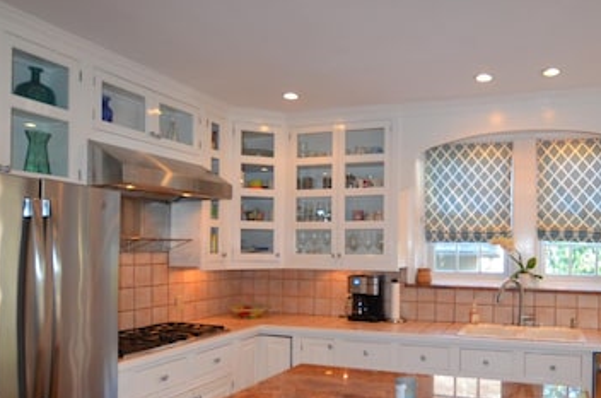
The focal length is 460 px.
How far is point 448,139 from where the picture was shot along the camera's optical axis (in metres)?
3.34

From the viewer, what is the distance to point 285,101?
11.8 ft

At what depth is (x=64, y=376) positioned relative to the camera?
82.1 inches

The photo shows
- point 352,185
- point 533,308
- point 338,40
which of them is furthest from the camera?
point 352,185

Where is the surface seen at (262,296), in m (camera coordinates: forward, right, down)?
(4.16, -0.30, 0.87)

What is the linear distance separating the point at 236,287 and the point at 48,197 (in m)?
2.29

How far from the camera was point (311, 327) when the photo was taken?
3313 mm

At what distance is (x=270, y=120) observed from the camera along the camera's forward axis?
3888 mm

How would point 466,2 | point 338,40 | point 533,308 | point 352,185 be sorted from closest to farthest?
point 466,2, point 338,40, point 533,308, point 352,185

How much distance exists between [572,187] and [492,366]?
1.45 m

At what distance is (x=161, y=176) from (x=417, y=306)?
2.05 metres

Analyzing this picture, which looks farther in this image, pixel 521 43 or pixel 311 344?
pixel 311 344

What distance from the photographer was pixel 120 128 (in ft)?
9.57

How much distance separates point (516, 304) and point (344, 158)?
1.74 meters

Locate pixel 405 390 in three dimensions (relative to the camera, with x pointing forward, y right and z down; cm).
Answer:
(151, 37, 66)

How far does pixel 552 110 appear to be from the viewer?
297cm

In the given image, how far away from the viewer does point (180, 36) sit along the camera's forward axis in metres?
2.60

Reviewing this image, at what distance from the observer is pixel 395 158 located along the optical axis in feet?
11.5

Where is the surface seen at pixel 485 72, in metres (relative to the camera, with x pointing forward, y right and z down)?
(2.71, 1.12, -0.76)

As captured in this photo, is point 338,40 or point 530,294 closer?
point 338,40

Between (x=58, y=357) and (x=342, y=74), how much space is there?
6.79ft

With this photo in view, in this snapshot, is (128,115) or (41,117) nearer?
(41,117)

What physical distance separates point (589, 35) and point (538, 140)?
1.23 m
